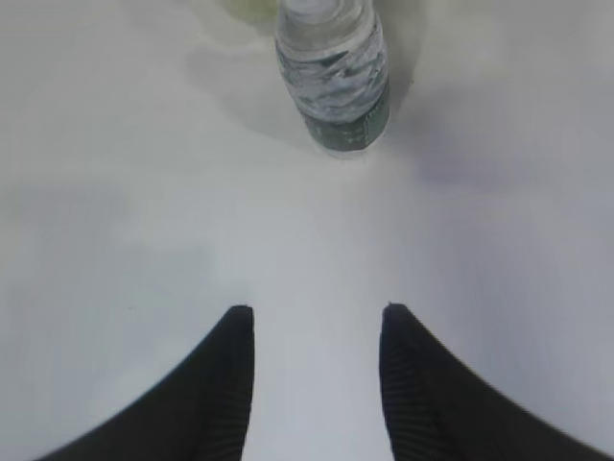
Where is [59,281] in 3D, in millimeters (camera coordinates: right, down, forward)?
(-195, 52, 374)

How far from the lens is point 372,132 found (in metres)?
0.300

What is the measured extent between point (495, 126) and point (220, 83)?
8.37 inches

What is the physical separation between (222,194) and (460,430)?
0.311 meters

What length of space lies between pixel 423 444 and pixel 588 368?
0.871ft

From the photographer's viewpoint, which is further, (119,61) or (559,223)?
(119,61)

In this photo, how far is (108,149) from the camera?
0.389 metres

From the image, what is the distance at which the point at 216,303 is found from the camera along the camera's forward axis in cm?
34.7

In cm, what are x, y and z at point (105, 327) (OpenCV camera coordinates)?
(-15.3, 8.5, 36.0)

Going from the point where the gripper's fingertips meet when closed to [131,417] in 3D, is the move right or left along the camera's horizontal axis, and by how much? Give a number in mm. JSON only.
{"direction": "left", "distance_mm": 29}

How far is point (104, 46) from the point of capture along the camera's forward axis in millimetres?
409

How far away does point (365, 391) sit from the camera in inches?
12.43

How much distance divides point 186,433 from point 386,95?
0.807 feet

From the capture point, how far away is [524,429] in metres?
0.069

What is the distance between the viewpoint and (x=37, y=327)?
1.215 feet

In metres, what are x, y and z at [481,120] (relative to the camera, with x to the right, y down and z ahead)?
(0.123, -0.067, 0.336)

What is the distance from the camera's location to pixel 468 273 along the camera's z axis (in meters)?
0.318

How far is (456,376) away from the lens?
0.279ft

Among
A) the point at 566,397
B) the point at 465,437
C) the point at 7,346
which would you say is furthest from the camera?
the point at 7,346

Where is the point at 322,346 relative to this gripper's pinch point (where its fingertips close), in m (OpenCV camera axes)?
(0.008, 0.059, 0.206)

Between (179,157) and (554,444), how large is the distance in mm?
348

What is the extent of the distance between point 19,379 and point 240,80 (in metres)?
0.288

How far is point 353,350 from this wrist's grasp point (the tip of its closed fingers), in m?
0.212

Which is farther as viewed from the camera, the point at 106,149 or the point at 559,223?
the point at 106,149

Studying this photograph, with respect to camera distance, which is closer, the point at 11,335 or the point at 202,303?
the point at 202,303

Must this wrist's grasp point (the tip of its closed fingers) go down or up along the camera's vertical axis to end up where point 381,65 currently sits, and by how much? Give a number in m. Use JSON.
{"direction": "up", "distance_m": 0.110}

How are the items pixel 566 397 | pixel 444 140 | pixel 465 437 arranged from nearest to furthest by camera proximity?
1. pixel 465 437
2. pixel 566 397
3. pixel 444 140
